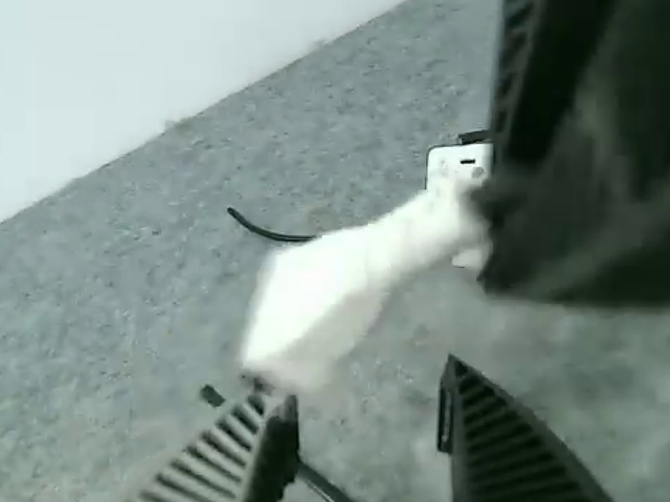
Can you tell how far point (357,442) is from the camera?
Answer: 23.5 centimetres
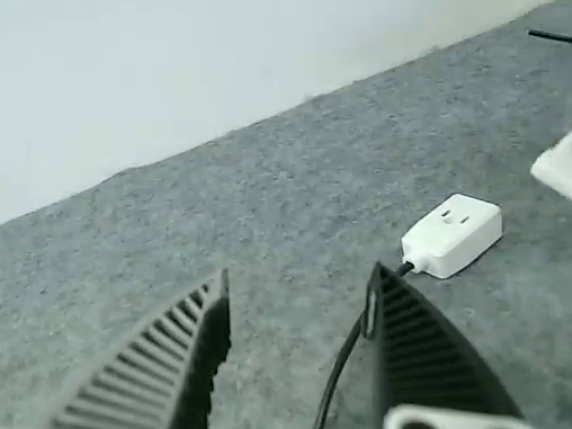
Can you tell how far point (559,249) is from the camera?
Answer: 25.0 centimetres
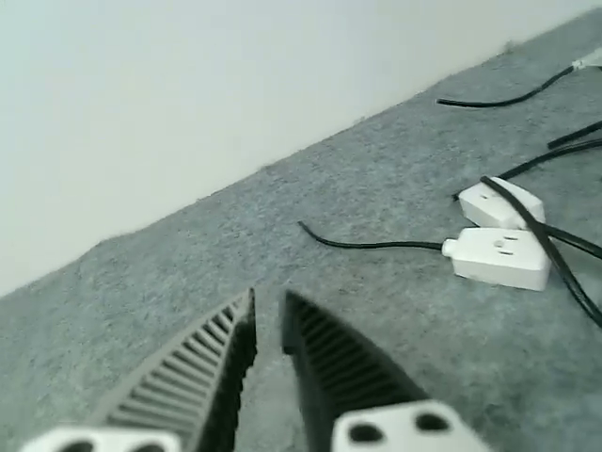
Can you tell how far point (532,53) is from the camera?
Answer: 46.9 centimetres
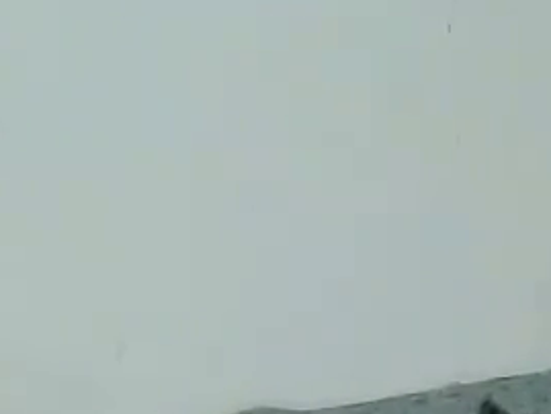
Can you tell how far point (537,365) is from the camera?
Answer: 45.6 centimetres
